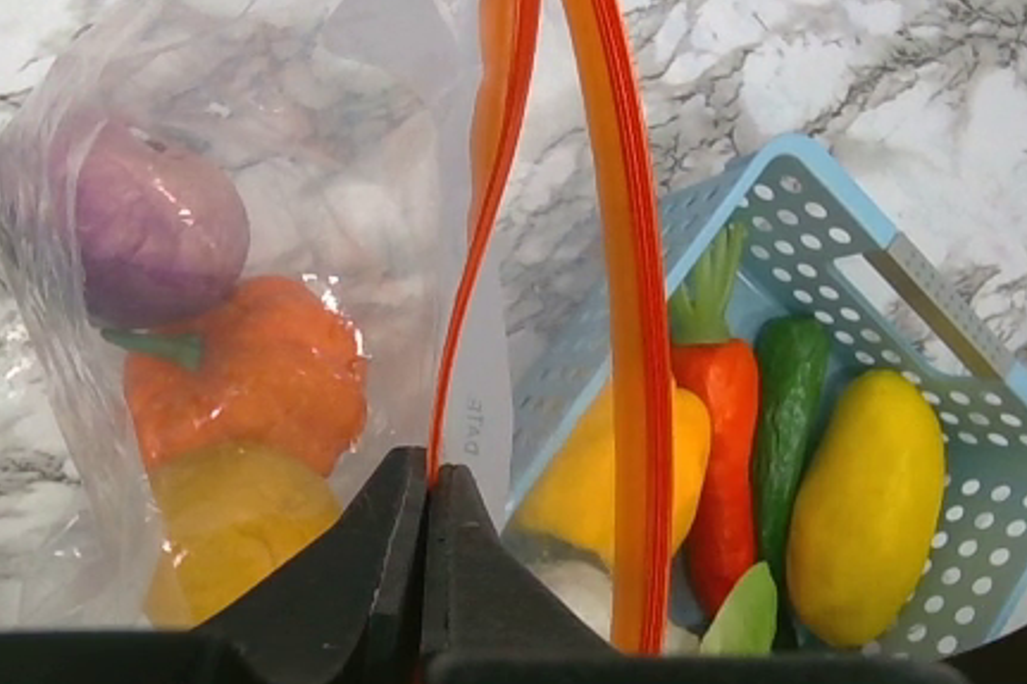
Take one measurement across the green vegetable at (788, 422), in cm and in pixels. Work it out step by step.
Real size ≈ 12.1 cm
Opposite edges: (782, 592), (793, 318)
Size in pixels = √((793 − 782)² + (592 − 318)²) = 274 px
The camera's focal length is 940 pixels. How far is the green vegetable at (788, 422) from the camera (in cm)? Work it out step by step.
Depth = focal length × real size ÷ size in pixels = 940 × 12.1 ÷ 274 = 41.5 cm
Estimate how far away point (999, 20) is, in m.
0.48
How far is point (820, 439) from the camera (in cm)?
41.4
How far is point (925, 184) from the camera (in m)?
0.46
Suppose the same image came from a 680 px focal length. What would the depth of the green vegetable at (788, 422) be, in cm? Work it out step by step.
Depth = focal length × real size ÷ size in pixels = 680 × 12.1 ÷ 274 = 30.0 cm
